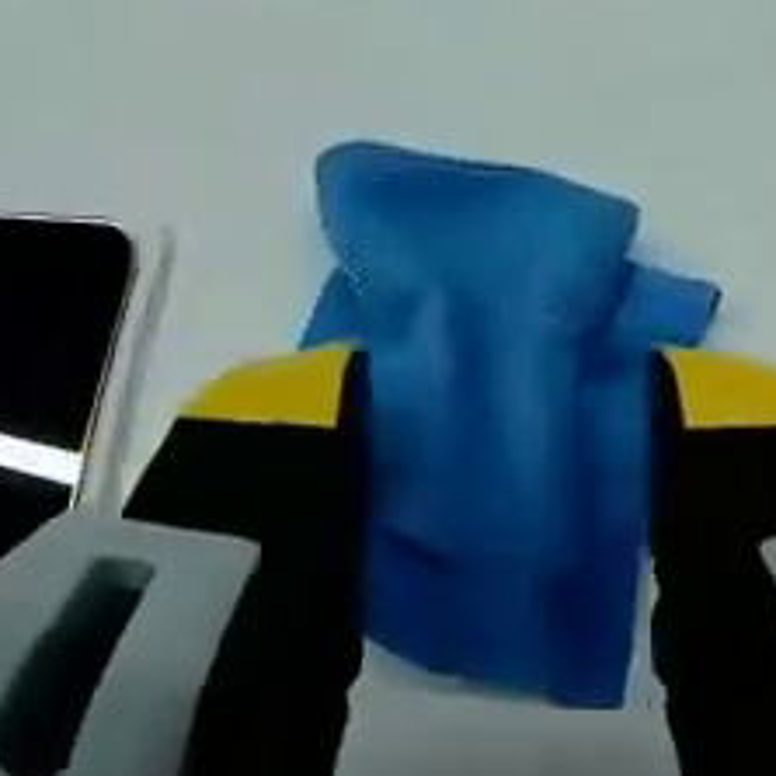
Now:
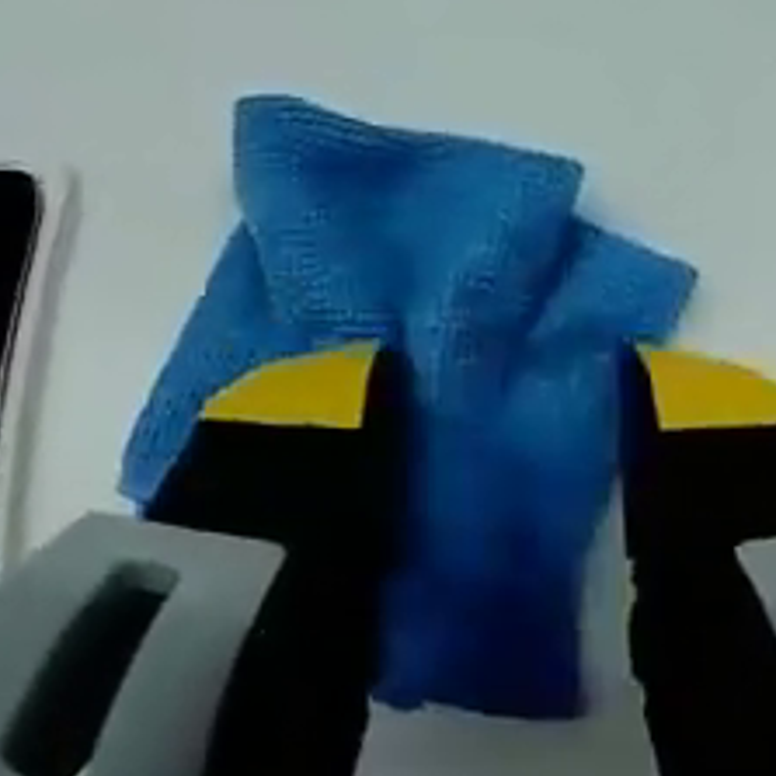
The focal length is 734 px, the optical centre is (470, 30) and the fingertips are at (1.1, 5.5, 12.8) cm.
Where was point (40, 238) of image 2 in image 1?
[134, 293]
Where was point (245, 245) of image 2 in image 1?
[340, 289]
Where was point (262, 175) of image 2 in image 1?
[349, 218]
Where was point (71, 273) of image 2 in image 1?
[161, 323]
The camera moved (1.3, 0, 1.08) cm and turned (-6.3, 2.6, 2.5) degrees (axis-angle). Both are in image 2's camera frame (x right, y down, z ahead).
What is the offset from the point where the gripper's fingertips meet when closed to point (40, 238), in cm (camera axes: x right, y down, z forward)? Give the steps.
In image 1: (134, 293)
Lens distortion: too large to triangulate
Estimated depth ≈ 14.9 cm
Right of the camera ≈ -10.3 cm
Down from the camera ≈ 5.0 cm
From the fingertips = (right, down, depth) - fingertips = (-10.3, 5.0, 14.9) - (1.1, 5.5, 12.8) = (-11.4, -0.5, 2.1) cm
Between the fingers? no
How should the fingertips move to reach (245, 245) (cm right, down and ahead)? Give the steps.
In image 1: (340, 289)
Lens distortion: too large to triangulate
Estimated depth ≈ 13.6 cm
Right of the camera ≈ -4.5 cm
Down from the camera ≈ 4.3 cm
From the fingertips = (right, down, depth) - fingertips = (-4.5, 4.3, 13.6) - (1.1, 5.5, 12.8) = (-5.6, -1.2, 0.8) cm
Between the fingers? no
